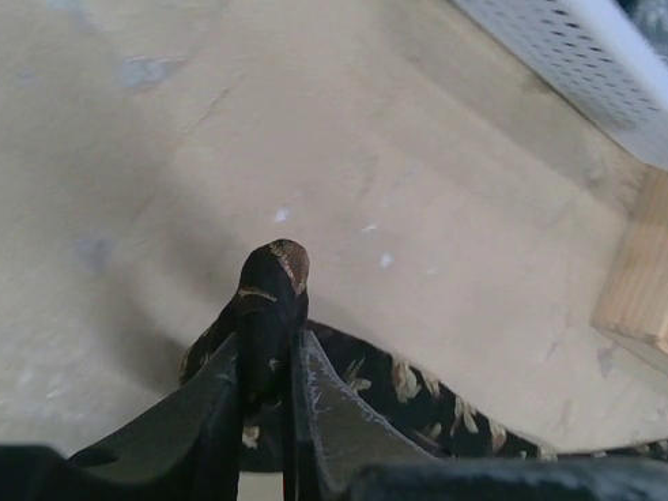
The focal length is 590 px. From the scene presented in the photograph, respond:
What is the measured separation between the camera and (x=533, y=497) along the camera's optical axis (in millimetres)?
33

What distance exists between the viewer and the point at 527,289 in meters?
0.395

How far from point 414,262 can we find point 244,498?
15.0 centimetres

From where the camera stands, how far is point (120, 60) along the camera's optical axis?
209 millimetres

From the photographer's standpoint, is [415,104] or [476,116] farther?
[476,116]

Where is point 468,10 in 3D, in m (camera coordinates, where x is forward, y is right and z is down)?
(0.296, 0.067, -0.121)

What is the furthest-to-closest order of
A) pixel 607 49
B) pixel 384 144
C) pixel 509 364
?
pixel 509 364 → pixel 384 144 → pixel 607 49

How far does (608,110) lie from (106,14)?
27.5cm

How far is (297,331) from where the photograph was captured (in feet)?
0.468

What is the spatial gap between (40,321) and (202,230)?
71 mm

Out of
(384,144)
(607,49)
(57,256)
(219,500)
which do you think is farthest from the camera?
(384,144)

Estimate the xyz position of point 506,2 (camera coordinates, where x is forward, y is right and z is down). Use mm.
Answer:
(259, 76, -109)

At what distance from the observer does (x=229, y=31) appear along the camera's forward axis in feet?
0.763

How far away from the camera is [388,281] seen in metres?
0.315

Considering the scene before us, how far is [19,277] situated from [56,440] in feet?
0.221

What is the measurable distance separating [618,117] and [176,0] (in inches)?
10.19

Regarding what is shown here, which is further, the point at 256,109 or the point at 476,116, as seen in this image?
the point at 476,116

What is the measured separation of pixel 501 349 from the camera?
391mm

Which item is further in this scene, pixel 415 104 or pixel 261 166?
pixel 415 104

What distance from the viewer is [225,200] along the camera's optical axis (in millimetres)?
247

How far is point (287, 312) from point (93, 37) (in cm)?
13.3

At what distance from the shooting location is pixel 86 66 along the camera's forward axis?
0.202m

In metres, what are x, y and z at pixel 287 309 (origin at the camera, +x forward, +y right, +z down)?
(0.139, -0.011, 0.014)
